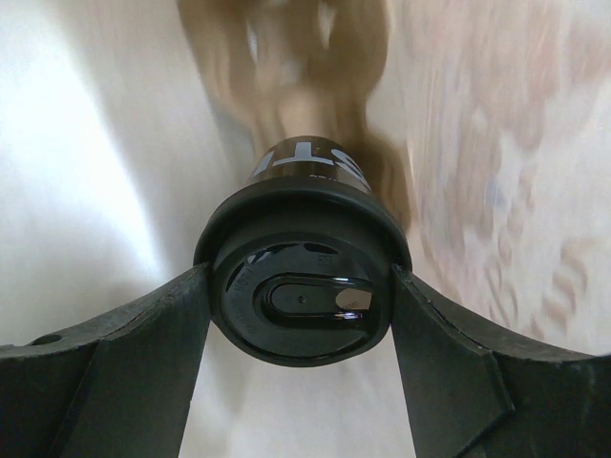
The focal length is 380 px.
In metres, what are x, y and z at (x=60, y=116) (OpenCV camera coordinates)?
(-0.145, -0.064, 0.214)

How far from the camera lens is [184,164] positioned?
0.837 ft

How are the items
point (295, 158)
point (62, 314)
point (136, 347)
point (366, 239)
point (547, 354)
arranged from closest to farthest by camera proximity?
point (547, 354) → point (136, 347) → point (366, 239) → point (295, 158) → point (62, 314)

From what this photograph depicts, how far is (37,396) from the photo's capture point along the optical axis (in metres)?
0.057

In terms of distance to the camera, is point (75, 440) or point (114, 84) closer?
point (75, 440)

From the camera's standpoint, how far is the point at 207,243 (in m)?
0.143

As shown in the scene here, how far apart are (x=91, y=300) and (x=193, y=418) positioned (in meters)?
0.128

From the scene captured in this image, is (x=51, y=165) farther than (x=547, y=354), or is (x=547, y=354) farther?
(x=51, y=165)

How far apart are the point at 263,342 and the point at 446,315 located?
0.277 ft

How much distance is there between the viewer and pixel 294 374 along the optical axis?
33.3 cm

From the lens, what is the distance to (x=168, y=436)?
0.346ft

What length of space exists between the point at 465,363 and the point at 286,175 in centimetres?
8.9

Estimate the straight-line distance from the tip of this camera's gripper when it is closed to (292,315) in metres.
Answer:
0.017

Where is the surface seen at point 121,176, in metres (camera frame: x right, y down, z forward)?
(-0.121, -0.032, 0.237)

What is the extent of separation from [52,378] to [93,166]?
0.202 metres

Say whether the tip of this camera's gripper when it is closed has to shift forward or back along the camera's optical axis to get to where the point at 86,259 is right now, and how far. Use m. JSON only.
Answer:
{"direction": "forward", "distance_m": 0.086}

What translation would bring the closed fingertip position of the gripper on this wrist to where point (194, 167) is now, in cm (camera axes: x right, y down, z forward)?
(-7.6, -6.0, 11.0)

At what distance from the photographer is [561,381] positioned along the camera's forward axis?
4.7 centimetres

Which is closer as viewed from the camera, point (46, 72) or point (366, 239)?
point (366, 239)

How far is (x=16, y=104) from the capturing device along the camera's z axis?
0.666 feet

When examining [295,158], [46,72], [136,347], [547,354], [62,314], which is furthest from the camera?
[62,314]

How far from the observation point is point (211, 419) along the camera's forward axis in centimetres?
30.4

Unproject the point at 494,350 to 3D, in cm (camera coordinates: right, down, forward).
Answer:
(3.2, 2.2, 6.7)

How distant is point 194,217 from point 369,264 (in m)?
0.172

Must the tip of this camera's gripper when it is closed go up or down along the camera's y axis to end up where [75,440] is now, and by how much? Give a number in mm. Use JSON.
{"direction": "down", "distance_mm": 21}

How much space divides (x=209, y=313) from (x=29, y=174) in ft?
0.504

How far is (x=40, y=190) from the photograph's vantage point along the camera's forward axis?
0.216m
